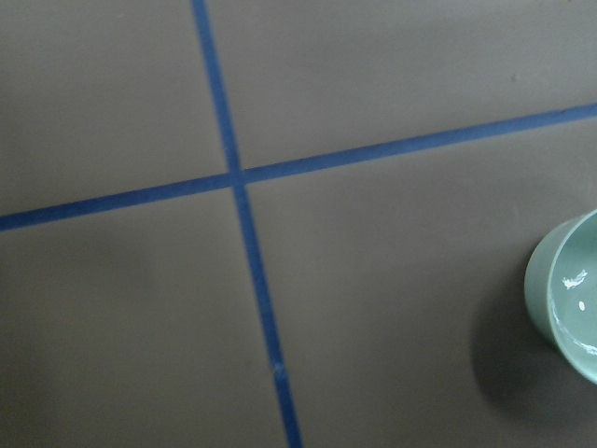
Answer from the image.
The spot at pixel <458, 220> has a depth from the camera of 30cm.
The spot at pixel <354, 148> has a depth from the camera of 30cm.
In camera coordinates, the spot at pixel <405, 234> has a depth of 30cm.
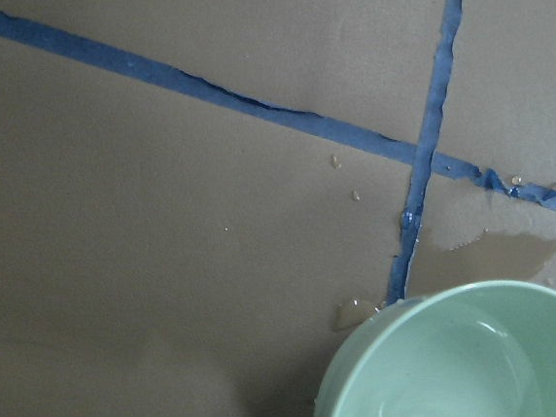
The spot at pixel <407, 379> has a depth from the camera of 19cm.
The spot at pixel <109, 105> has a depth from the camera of 18cm.
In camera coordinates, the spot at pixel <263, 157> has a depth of 19cm.
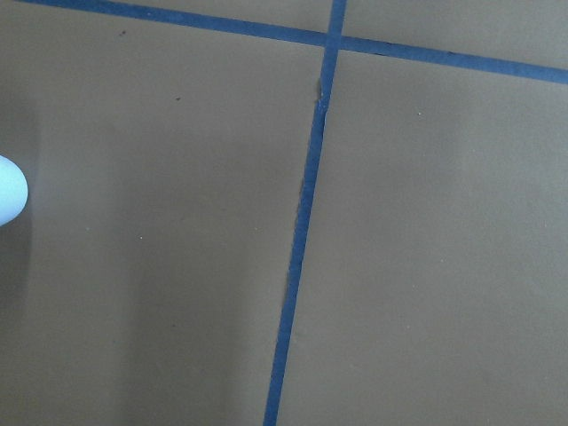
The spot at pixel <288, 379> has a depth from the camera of 33cm.
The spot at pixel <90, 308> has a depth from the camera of 33cm.
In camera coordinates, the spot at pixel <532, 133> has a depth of 31cm.
